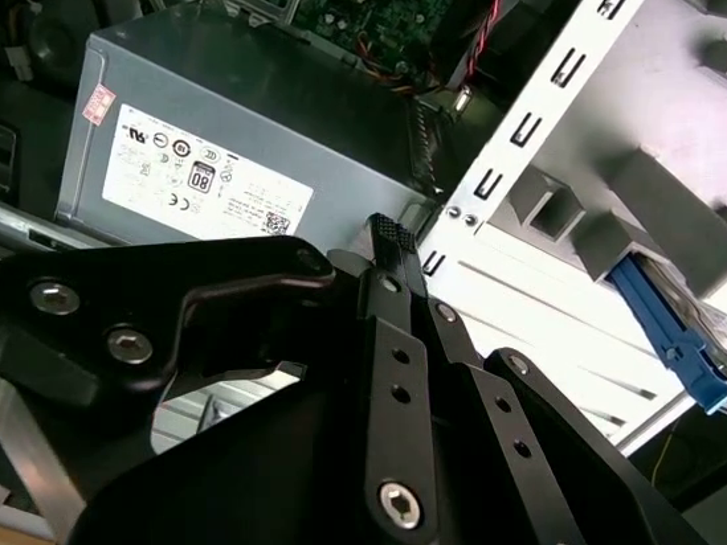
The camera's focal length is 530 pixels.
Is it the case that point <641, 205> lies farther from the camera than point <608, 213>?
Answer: No.
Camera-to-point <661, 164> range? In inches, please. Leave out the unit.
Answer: 13.0
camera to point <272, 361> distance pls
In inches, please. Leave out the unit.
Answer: 4.2
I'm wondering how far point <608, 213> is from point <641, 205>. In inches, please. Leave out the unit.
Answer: 2.0
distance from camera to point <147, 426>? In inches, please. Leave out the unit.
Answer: 2.9
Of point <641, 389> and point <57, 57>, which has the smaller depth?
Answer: point <57, 57>
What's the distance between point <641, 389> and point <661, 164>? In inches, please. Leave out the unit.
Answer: 9.1
